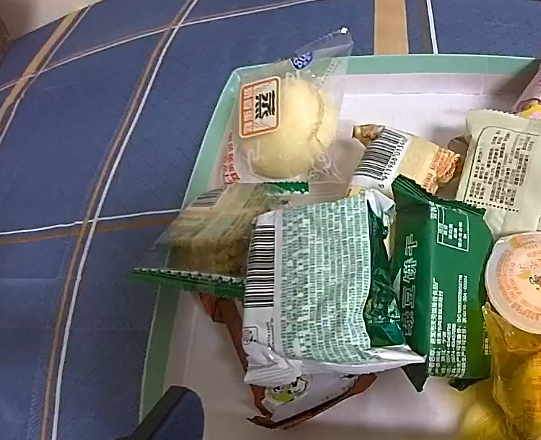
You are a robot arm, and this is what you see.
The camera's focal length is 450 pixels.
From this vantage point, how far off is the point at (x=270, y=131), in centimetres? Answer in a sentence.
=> The point at (x=270, y=131) has a depth from the camera of 23.0 centimetres.
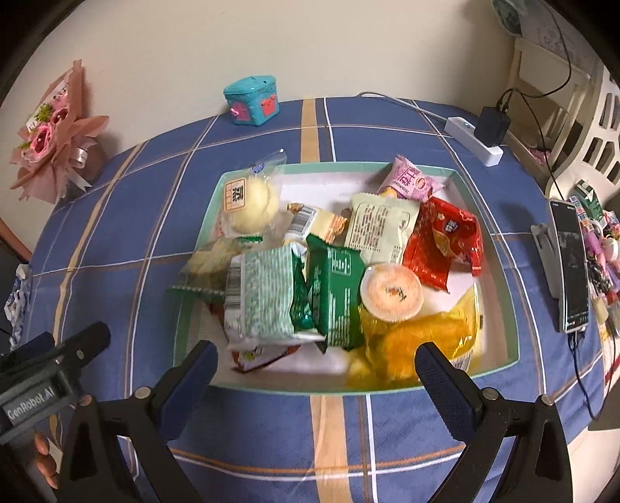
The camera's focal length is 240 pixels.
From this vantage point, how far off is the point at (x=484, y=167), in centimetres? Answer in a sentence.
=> The point at (x=484, y=167) has a depth from the camera of 28.7 centimetres.
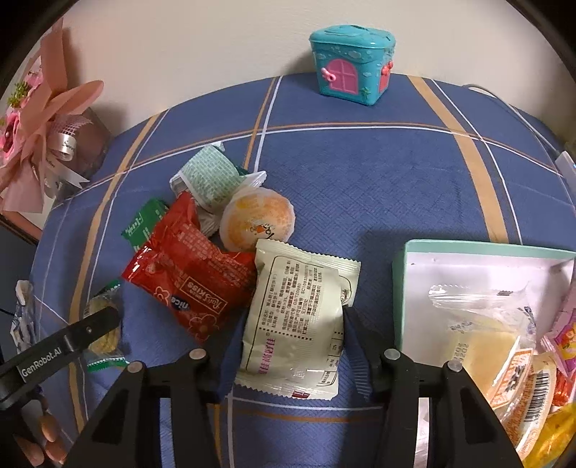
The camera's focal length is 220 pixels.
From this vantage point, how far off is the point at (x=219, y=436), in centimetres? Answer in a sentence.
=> The point at (x=219, y=436) has a depth from the camera of 10.6 centimetres.
